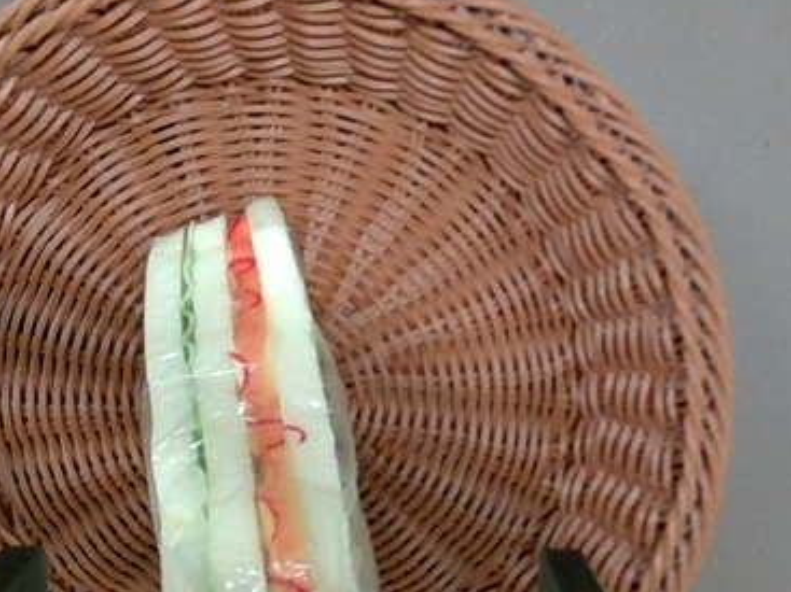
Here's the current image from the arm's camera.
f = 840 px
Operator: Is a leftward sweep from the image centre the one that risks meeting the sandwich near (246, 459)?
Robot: yes
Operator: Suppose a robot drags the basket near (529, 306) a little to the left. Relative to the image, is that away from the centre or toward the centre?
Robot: toward the centre
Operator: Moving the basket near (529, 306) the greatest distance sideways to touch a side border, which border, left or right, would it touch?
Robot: left
